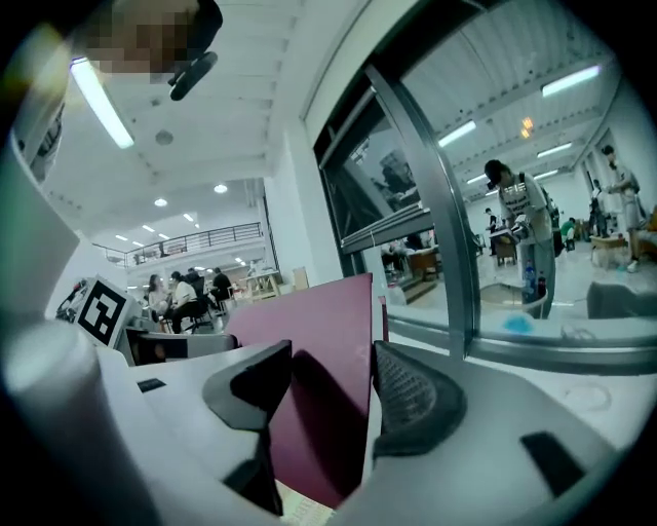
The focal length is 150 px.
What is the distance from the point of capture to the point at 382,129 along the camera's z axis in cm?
72.8

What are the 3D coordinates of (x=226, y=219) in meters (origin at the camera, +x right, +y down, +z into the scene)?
(-4.911, -2.146, 6.165)

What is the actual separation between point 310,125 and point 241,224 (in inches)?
266.29

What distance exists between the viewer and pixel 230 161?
1920 mm

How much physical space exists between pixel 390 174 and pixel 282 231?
1768 millimetres

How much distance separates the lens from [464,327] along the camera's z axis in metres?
0.53

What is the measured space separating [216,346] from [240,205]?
8067 millimetres

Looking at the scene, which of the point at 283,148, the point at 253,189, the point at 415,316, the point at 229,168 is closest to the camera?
the point at 415,316

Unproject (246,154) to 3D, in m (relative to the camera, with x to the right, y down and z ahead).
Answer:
(-1.359, -1.761, 1.952)

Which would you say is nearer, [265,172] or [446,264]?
[446,264]

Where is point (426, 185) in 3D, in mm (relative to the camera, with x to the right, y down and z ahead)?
(409, -351, 570)

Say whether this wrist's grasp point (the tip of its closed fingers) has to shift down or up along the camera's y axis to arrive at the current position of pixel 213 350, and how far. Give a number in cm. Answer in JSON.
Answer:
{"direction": "down", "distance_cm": 3.5}

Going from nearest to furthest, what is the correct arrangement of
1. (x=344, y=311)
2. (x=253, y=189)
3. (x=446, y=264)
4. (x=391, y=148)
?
(x=344, y=311), (x=446, y=264), (x=391, y=148), (x=253, y=189)

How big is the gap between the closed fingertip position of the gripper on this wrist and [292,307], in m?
0.04

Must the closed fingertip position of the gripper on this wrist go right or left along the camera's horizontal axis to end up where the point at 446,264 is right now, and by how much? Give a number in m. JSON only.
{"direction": "right", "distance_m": 0.489}

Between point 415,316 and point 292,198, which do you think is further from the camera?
point 292,198

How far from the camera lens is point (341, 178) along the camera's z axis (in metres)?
1.25

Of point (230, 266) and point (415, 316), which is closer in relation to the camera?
point (415, 316)

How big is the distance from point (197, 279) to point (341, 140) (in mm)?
3227

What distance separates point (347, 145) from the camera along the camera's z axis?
102.7 centimetres

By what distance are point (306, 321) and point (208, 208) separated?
8.33 metres

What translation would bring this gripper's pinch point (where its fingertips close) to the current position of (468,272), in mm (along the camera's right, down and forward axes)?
(613, -22, 453)

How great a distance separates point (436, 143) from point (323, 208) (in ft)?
3.30

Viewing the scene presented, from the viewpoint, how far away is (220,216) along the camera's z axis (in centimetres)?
601.4

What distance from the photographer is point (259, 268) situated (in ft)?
7.71

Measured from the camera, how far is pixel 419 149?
53.6 cm

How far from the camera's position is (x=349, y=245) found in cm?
127.3
